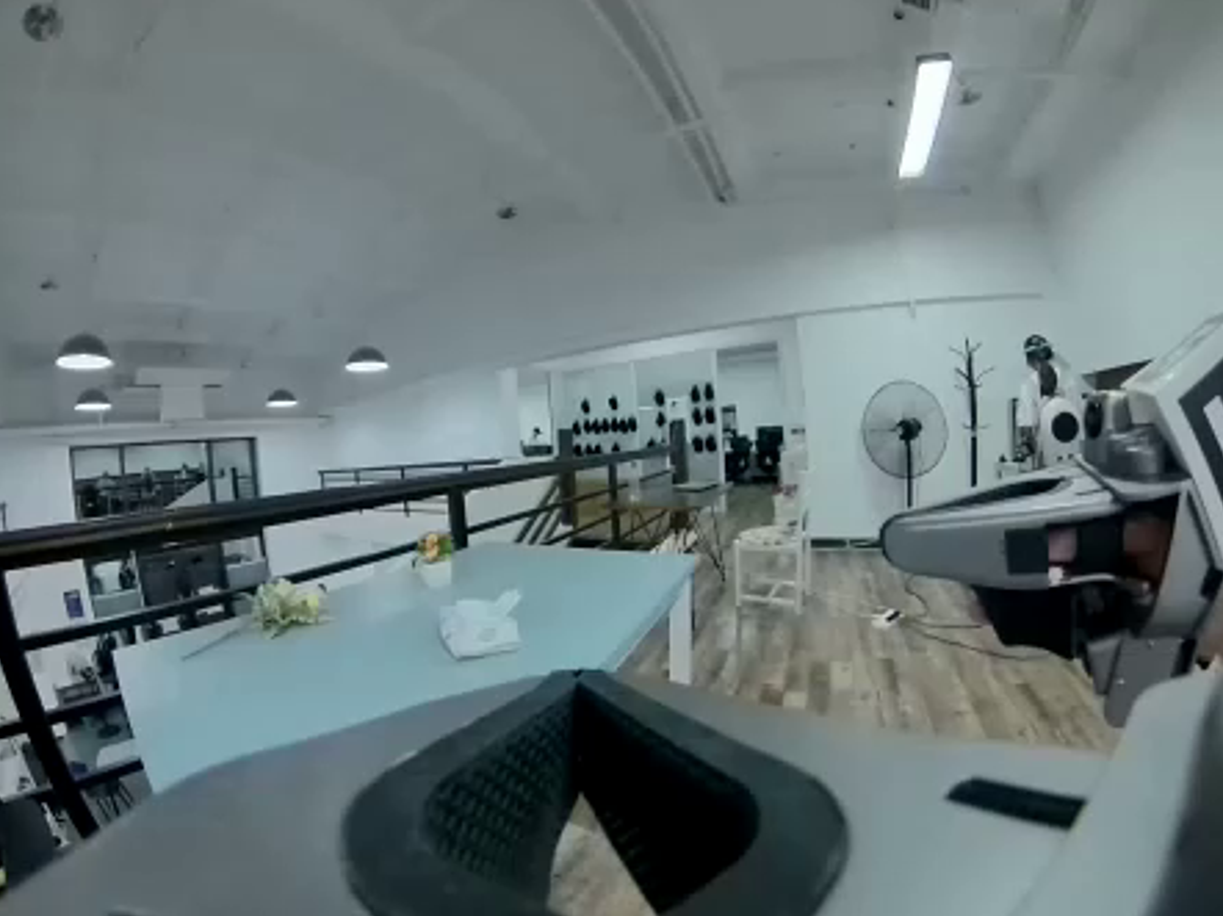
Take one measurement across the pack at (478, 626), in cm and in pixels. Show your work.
Actual size ≈ 13.3 cm
Endpoints: (440, 634), (516, 619)
Size in pixels = √((516 - 440)² + (634 - 619)²) = 77 px
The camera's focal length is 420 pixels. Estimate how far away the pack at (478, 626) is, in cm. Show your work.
Distance = focal length × actual size / size in pixels = 420 × 13.3 / 77 = 72.5 cm
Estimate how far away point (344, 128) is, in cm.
226.2
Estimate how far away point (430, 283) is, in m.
4.793
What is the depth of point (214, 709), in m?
0.423
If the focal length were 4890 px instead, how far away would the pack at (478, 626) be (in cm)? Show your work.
Distance = focal length × actual size / size in pixels = 4890 × 13.3 / 77 = 844.6 cm
